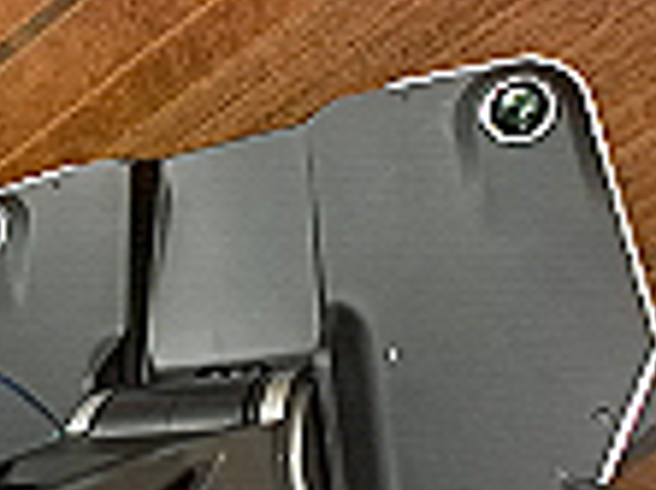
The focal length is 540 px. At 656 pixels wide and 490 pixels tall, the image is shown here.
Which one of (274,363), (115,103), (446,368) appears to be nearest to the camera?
(446,368)

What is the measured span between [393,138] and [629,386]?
24.8 centimetres

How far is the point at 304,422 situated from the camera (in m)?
0.342

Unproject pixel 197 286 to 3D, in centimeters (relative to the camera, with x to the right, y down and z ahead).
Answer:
(-12.5, 4.0, 50.6)

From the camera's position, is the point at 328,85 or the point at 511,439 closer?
the point at 511,439

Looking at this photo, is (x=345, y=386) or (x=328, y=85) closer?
(x=345, y=386)

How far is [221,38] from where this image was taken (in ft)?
2.683

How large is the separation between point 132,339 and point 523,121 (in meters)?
0.386

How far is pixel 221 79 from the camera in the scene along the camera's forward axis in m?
0.808

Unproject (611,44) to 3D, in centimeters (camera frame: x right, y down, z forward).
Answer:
(34.4, -24.5, 66.8)

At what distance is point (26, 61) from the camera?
919 mm

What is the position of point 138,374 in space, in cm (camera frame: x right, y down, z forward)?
(-17.6, 12.1, 48.9)

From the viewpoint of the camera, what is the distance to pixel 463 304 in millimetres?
400

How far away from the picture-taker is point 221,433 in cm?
30.8

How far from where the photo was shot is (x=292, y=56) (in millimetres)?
781

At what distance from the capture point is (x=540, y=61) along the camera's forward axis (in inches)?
16.63

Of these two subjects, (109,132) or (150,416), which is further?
(109,132)

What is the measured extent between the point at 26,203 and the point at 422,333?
0.438m

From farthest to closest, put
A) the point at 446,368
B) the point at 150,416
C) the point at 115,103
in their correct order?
1. the point at 115,103
2. the point at 446,368
3. the point at 150,416

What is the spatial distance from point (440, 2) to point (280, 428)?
0.628 m

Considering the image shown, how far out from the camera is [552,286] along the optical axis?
38.8 centimetres

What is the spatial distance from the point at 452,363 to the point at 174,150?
58.1 centimetres

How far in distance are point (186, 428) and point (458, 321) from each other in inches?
8.08
